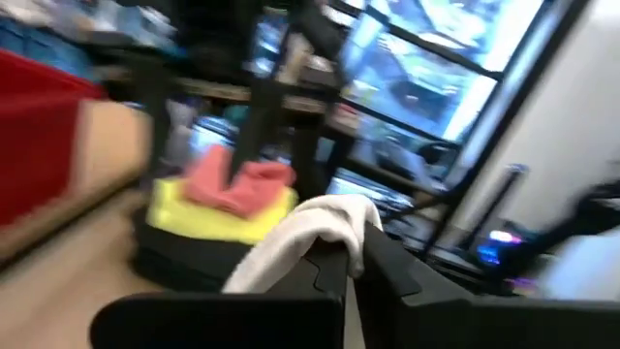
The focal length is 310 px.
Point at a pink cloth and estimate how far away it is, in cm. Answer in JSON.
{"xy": [262, 179], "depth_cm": 50.7}
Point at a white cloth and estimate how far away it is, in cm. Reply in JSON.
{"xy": [330, 217], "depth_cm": 9.2}
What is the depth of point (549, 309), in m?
0.034
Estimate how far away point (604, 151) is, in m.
2.749
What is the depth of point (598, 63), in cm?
256.8
